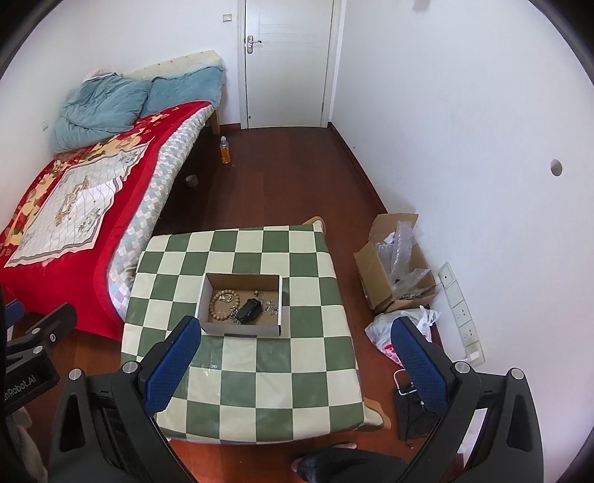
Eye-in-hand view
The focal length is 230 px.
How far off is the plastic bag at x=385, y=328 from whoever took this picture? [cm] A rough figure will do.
Roughly 82 cm.

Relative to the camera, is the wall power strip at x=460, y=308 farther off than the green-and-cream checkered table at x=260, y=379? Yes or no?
yes

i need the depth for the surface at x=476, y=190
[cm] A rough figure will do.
Looks like 59 cm.

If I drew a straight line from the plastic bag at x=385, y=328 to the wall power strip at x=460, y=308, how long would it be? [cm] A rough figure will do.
I'd say 32 cm.

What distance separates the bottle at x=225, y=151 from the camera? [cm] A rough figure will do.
I'd say 160 cm.

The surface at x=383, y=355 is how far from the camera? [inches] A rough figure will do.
It's roughly 34 in from the lens.

